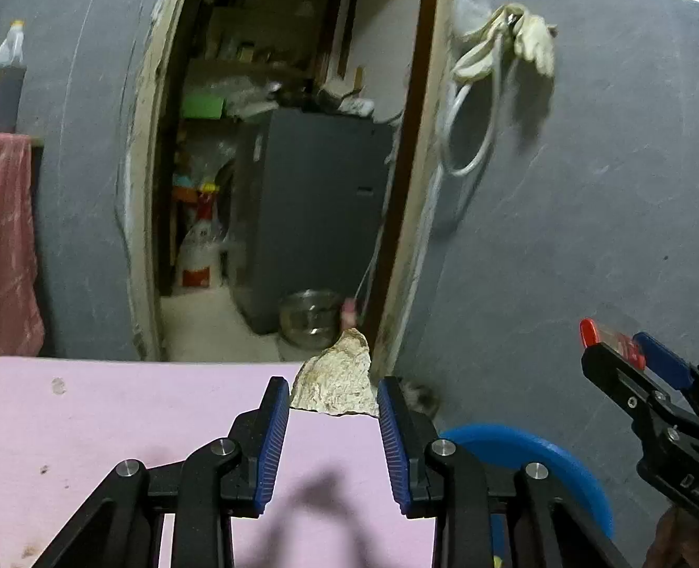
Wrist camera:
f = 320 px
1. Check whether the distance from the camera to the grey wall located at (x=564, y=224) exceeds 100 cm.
No
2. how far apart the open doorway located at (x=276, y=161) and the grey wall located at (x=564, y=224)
Just about 85.7 cm.
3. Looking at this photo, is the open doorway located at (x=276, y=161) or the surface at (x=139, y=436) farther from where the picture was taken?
My answer is the open doorway located at (x=276, y=161).
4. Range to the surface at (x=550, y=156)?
Somewhere near 60.5 cm.
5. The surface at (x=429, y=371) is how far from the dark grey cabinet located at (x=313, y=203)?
approx 69.7 cm
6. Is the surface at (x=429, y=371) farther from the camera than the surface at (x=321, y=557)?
Yes
